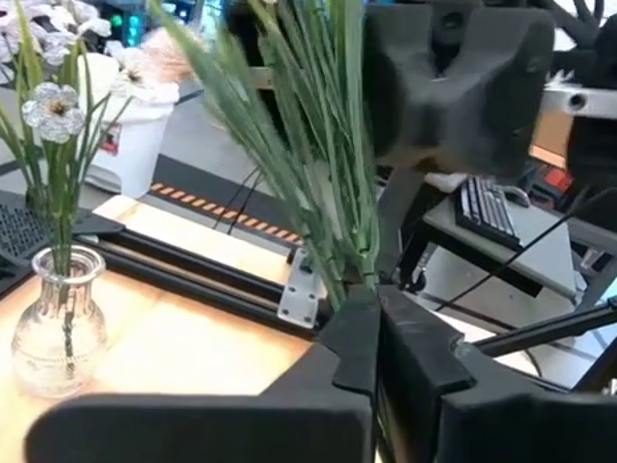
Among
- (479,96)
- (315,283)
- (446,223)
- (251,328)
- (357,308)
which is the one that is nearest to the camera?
(357,308)

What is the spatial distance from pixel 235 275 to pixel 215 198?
2.166m

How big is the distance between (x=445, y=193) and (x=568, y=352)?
190.1 centimetres

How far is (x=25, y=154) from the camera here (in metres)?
0.293

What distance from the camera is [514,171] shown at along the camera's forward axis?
15.1 cm

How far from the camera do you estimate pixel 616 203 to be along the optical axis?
2.573 metres

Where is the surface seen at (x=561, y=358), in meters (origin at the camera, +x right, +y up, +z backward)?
(1.385, -0.696, -2.240)

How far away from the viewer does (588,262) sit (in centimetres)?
274.0

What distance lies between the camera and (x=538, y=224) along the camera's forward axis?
47.33 inches

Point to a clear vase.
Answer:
(57, 320)

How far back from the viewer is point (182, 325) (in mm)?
527

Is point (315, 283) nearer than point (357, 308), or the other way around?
point (357, 308)

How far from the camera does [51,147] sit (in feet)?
0.979

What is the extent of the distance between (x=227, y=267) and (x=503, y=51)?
21.24 inches

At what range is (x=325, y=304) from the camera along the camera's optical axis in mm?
618

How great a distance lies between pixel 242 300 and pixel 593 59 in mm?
494

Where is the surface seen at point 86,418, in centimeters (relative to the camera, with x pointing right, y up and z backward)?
(-1.8, -1.5, -3.5)

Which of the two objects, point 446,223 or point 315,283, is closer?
point 315,283
